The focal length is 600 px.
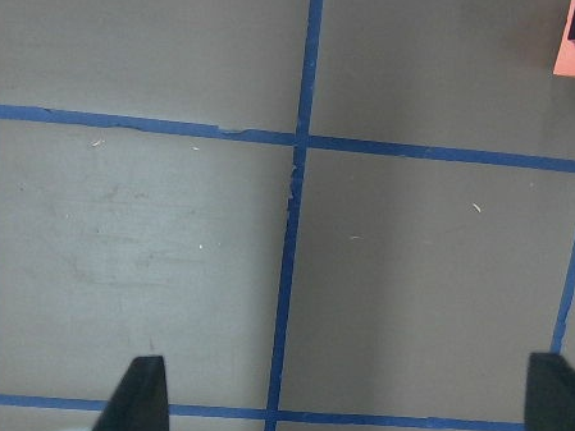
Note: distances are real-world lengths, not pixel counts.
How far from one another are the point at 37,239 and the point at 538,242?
1.322 feet

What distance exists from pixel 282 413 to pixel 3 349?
0.778 ft

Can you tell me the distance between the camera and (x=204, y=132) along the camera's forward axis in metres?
0.458

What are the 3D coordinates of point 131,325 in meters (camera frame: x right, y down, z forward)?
(-0.128, 0.090, 0.493)

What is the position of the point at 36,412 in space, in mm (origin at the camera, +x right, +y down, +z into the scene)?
(-211, 166, 507)

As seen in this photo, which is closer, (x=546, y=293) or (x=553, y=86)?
(x=553, y=86)

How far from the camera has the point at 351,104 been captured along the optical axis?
18.03 inches

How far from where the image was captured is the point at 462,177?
0.475 metres

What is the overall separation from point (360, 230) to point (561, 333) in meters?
0.202

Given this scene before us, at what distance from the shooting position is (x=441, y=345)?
509 millimetres

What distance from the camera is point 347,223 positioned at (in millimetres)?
480

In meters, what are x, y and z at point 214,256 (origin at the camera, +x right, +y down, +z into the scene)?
(-0.058, 0.033, 0.482)

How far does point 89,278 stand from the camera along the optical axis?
0.482 m

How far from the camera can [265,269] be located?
48.6cm

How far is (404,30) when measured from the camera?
1.467 ft

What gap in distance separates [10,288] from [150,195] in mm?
136

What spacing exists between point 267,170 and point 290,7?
122mm

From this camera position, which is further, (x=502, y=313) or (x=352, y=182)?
(x=502, y=313)

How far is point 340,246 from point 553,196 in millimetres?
179

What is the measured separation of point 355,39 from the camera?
1.467 ft
